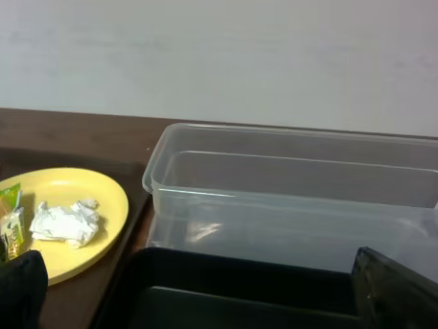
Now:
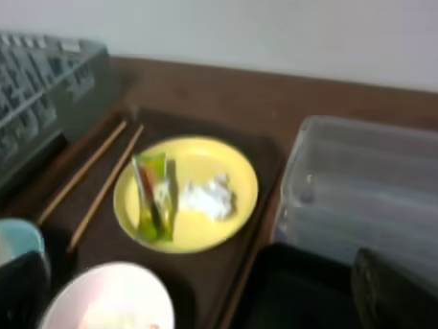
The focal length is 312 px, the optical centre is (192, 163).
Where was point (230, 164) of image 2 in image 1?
[98, 190]
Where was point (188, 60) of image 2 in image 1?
[59, 109]
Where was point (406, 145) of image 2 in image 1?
[258, 142]
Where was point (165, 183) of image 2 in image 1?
[16, 214]
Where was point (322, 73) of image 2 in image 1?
[190, 114]
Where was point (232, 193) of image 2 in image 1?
[100, 216]
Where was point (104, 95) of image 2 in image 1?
out of view
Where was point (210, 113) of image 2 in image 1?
[80, 150]
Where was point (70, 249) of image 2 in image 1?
out of view
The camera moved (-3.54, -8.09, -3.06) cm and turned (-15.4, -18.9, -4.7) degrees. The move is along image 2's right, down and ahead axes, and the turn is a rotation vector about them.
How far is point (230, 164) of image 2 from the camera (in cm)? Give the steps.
Same point in image 1: (98, 190)
Lens distortion: small
Corrected for the turn = (98, 190) rotated by (15.4, 18.9, 4.7) degrees = (205, 102)
Disparity in y = 102 − 164 = -62 px
Pixels from centre = 102 − 163 = -61 px
Depth = (focal length × move down − pixels from centre × move ahead) ÷ disparity = (312 × (-8.09) − (-61) × (-3.06)) ÷ (-62) = (-2524.08 − 186.66) ÷ (-62) = -2710.74 ÷ (-62) = 43.7 cm
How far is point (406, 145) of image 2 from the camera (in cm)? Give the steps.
Same point in image 1: (258, 142)
Lens distortion: small
Corrected for the turn = (258, 142) rotated by (15.4, 18.9, 4.7) degrees = (393, 55)
Disparity in y = 55 − 145 = -90 px
Pixels from centre = 55 − 163 = -108 px
Depth = (focal length × move down − pixels from centre × move ahead) ÷ disparity = (312 × (-8.09) − (-108) × (-3.06)) ÷ (-90) = (-2524.08 − 330.48) ÷ (-90) = -2854.56 ÷ (-90) = 31.7 cm
